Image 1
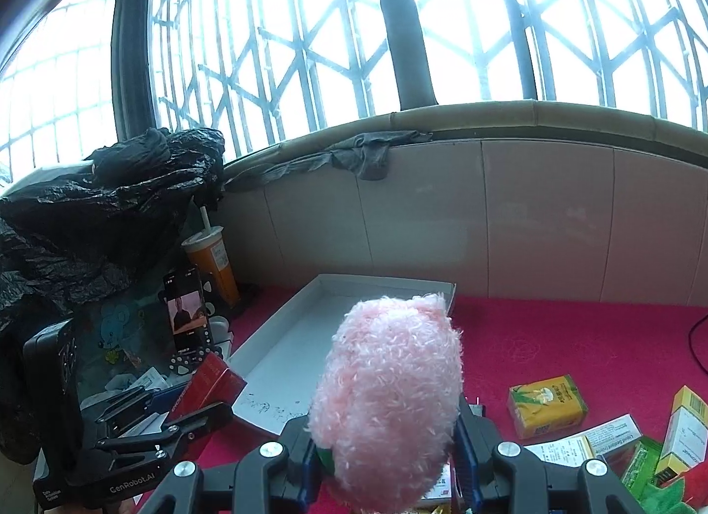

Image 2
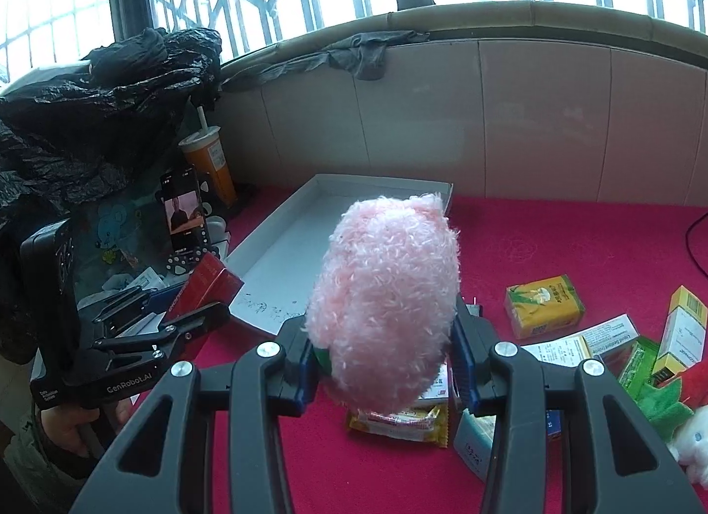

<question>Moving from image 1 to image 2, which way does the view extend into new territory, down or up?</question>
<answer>down</answer>
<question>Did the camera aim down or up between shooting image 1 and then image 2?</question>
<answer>down</answer>
